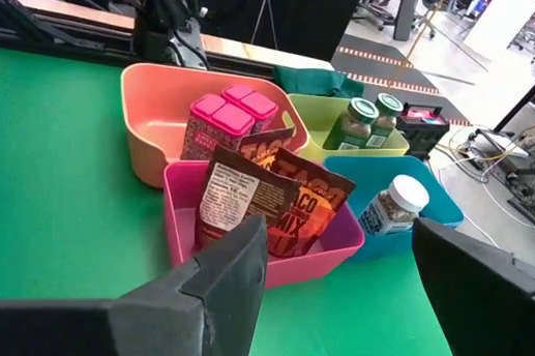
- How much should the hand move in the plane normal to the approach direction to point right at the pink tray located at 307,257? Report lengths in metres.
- Shift 0.016 m left and 0.124 m down.
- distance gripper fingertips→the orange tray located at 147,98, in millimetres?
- 388 mm, roughly.
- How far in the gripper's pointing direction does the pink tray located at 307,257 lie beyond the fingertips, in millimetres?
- 163 mm in the pointing direction.
